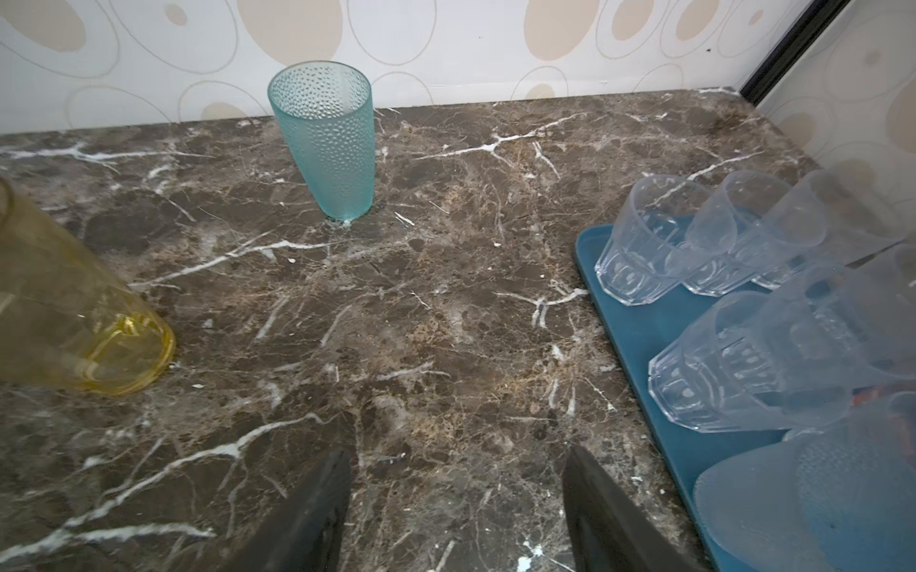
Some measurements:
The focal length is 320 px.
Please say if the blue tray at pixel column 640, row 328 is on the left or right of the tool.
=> right
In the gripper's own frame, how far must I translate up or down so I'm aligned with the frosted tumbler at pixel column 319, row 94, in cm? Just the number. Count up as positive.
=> 10
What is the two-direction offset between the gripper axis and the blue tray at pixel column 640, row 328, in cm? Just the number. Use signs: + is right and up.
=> [18, -9]
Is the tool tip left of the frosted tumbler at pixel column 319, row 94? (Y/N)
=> N
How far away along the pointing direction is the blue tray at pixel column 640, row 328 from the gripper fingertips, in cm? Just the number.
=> 19
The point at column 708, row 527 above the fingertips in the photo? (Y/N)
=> N
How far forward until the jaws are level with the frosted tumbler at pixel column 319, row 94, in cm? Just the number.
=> 27
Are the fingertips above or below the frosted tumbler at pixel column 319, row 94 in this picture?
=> below
